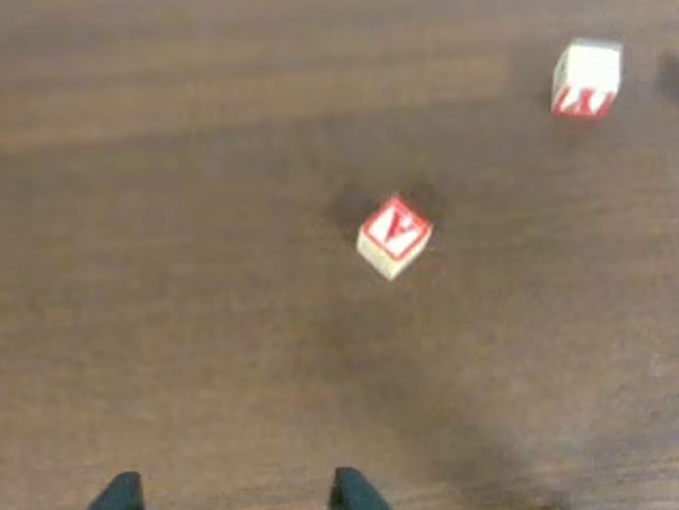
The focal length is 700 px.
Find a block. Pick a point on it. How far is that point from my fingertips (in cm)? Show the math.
Where the fingertips would meet: pixel (236, 507), depth ≈ 9.5 cm
Block: pixel (590, 60), depth ≈ 42.9 cm
Ahead = object depth - fingertip depth = 42.9 - 9.5 = 33.4 cm
Right of the fingertips ≈ 21.7 cm
Down from the fingertips ≈ -16.0 cm
Distance = sqrt(ahead^2 + right^2 + down^2) = sqrt(33.4^2 + 21.7^2 + (-16.0)^2) = 42.9 cm
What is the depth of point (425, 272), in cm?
42.2
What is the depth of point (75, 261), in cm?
44.2
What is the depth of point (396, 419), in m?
0.393
